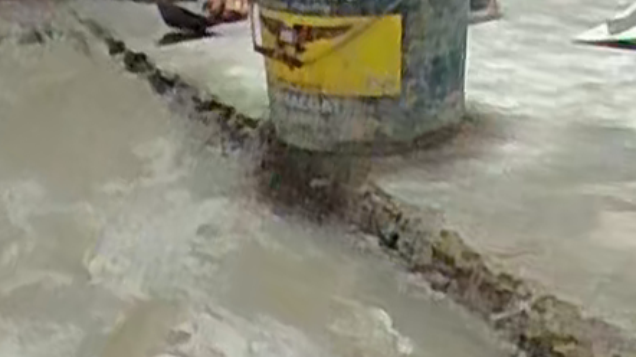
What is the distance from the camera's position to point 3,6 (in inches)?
93.90

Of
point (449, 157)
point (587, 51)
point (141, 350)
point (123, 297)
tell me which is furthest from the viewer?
point (587, 51)

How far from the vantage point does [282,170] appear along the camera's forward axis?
4.797 feet

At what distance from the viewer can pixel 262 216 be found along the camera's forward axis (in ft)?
4.453

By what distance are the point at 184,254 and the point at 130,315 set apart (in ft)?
0.513

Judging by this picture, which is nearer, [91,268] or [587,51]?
[91,268]

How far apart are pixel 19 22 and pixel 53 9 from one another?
0.082 metres

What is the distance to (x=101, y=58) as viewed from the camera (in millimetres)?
2231

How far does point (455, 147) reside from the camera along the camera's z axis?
136.4 centimetres

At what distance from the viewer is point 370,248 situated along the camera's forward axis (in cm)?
123.7

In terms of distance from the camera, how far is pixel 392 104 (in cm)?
138.7

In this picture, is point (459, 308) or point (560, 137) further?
point (560, 137)

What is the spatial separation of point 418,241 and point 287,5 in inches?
14.05

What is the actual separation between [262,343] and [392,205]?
0.264 m

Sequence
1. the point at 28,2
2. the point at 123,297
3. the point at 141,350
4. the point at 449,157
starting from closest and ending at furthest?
the point at 141,350 < the point at 123,297 < the point at 449,157 < the point at 28,2

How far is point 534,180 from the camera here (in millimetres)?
1265

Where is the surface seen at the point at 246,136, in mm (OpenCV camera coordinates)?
(-104, -63, 1605)

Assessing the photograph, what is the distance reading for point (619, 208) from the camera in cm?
115.7

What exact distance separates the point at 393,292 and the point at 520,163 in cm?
27.2

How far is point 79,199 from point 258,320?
0.436 meters

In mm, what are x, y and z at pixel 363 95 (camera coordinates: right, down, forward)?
(58, -105, 1378)

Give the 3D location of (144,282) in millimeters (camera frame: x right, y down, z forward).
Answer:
(-188, 114, 1193)
